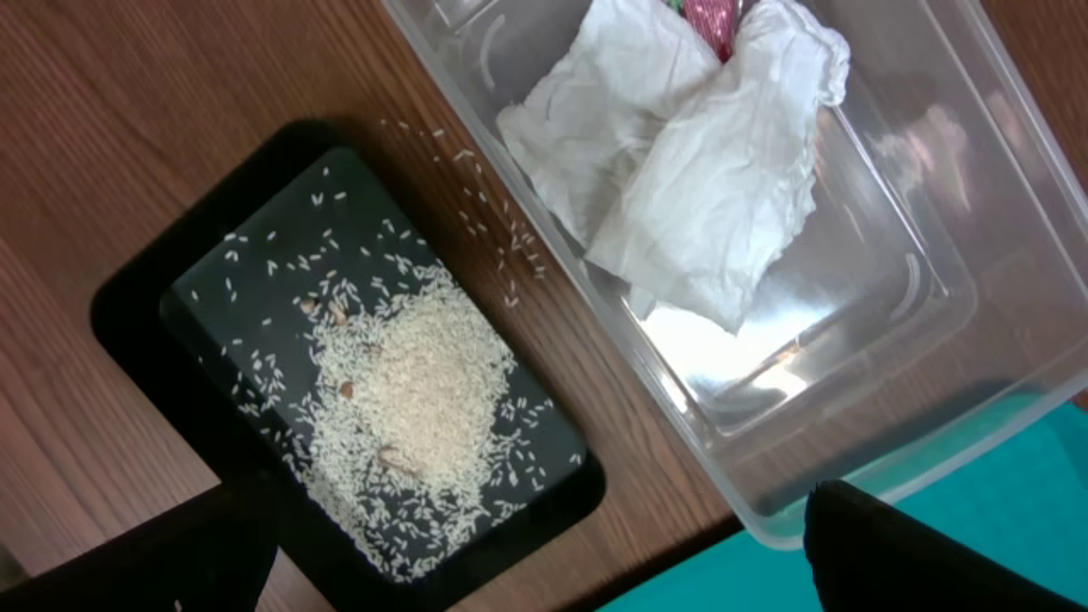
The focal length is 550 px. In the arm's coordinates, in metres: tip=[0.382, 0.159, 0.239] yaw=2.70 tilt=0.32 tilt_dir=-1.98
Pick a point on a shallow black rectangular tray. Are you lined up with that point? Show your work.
Shallow black rectangular tray: pixel (157, 330)
Spot straight below the gripper: (548, 305)
Gap right in the picture ≈ -0.245 m
Gap up in the picture ≈ -0.018 m
Picture right, in the arm's axes = (cos(yaw), sin(yaw)) = (cos(2.70), sin(2.70)) = (-0.904, 0.427)
Picture up, in the arm's axes = (-sin(yaw), cos(yaw)) = (-0.427, -0.904)
Move = gap right × picture right + gap up × picture up = -0.245 × (-0.904, 0.427) + (-0.018) × (-0.427, -0.904) = (0.229, -0.088) m
New position = tip + move = (0.382, 0.159) + (0.229, -0.088) = (0.611, 0.071) m
Length of the move = √(0.229² + (-0.088)²) = 0.245 m
Lined up (within 0.02 m)? 0.245 ≥ 0.02, so no
